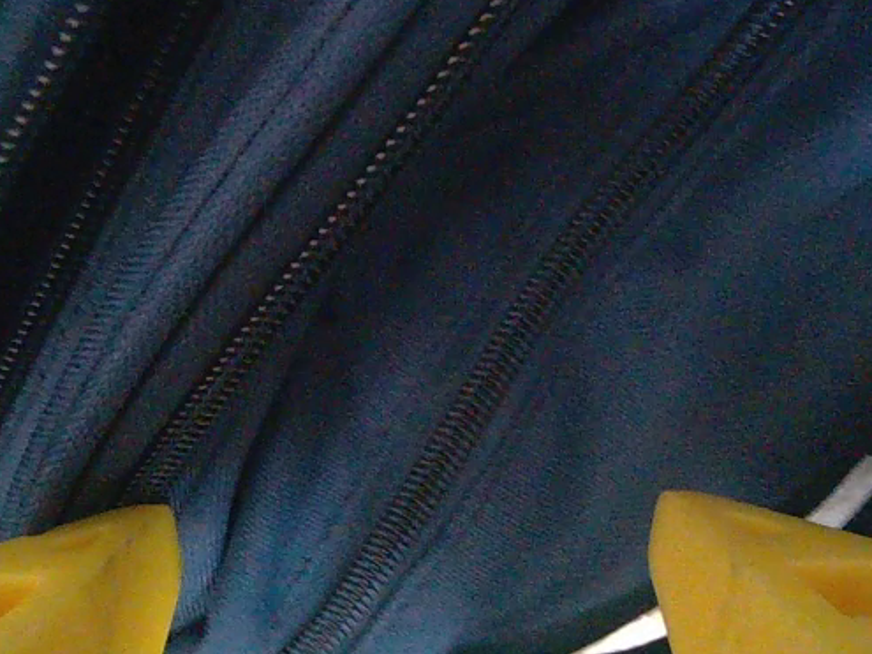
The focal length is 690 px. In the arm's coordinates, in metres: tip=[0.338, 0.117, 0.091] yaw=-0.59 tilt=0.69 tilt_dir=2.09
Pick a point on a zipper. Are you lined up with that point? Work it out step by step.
Zipper: at (316, 649)
Where the gripper would land, going straight down: (447, 506)
Gap right in the picture ~ -0.017 m
Gap up in the picture ~ -0.025 m
Picture right, in the arm's axes = (cos(yaw), sin(yaw)) = (cos(-0.59), sin(-0.59)) = (0.831, -0.556)
Picture up, in the arm's axes = (-sin(yaw), cos(yaw)) = (0.556, 0.831)
Move = gap right * picture right + gap up * picture up = -0.017 * (0.831, -0.556) + (-0.025) * (0.556, 0.831) = (-0.028, -0.011) m
New position = tip + move = (0.338, 0.117) + (-0.028, -0.011) = (0.310, 0.106) m
Length of the move = sqrt((-0.028)**2 + (-0.011)**2) = 0.030 m
Lined up (within 0.02 m)? 0.030 >= 0.02, so no
